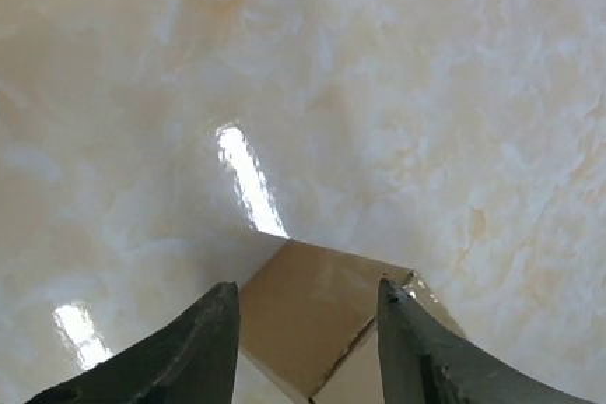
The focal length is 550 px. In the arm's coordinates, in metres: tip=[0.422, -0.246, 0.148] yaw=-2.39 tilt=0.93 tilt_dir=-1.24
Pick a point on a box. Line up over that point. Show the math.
Box: pixel (309, 302)
Going straight down, the gripper lands at: (182, 255)
Offset right in the image ≈ 0.037 m
Offset up in the image ≈ -0.017 m
Image right, in the arm's axes = (cos(yaw), sin(yaw)) = (cos(-2.39), sin(-2.39)) = (-0.731, -0.683)
Image up, in the arm's axes = (-sin(yaw), cos(yaw)) = (0.683, -0.731)
Move = offset right * image right + offset up * image up = 0.037 * (-0.731, -0.683) + (-0.017) * (0.683, -0.731) = (-0.039, -0.013) m
New position = tip + move = (0.422, -0.246) + (-0.039, -0.013) = (0.383, -0.259) m
Distance to move = sqrt((-0.039)^2 + (-0.013)^2) = 0.041 m
Lined up to begin with (within 0.02 m)? 0.041 >= 0.02, so no
